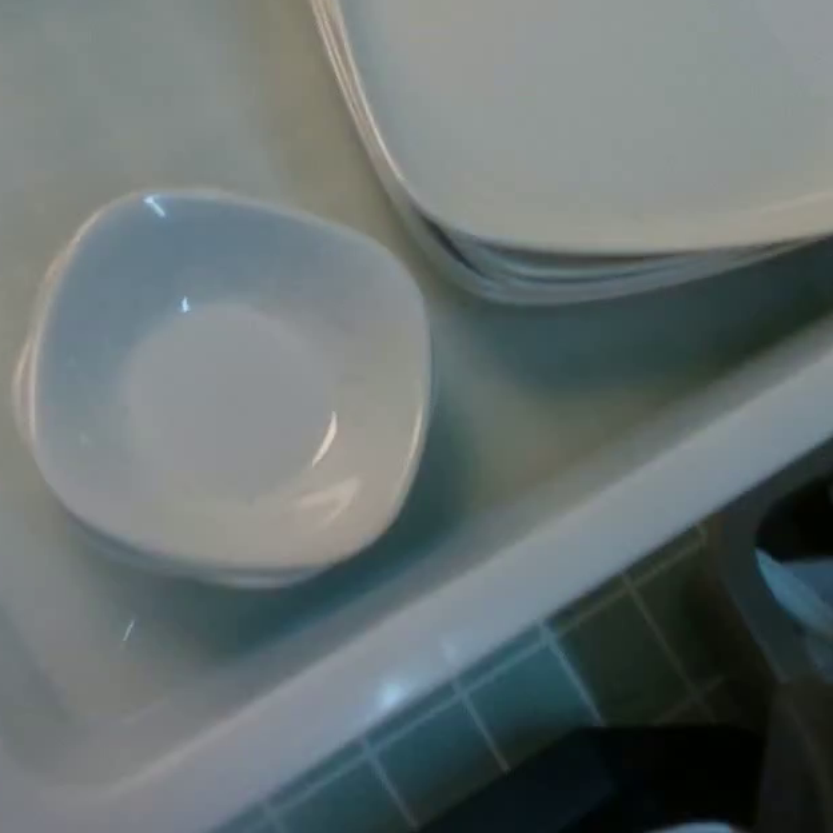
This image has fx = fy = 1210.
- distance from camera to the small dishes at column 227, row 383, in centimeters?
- ~42.0 centimeters
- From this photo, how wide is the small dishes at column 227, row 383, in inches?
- ~5.2 inches
